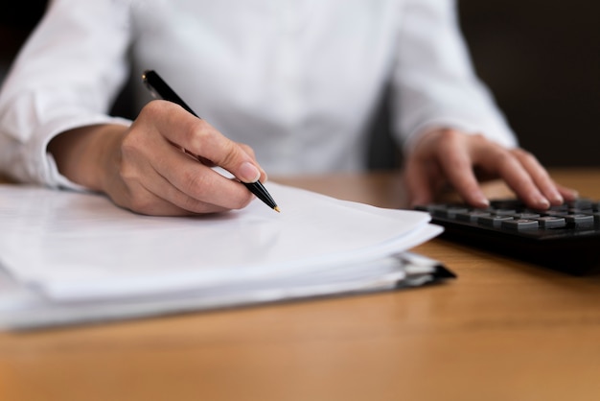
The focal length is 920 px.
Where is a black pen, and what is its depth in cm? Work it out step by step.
Position in the image: (175, 99)
Endpoints: (145, 71), (278, 211)
Apparent size = √((278 − 145)² + (211 − 71)²) = 193 px
Physical size ≈ 12.3 cm
Distance = focal length × physical size / apparent size = 920 × 12.3 / 193 = 58.6 cm
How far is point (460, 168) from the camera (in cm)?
69.5
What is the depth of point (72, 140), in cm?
70.6
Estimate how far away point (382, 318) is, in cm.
41.0
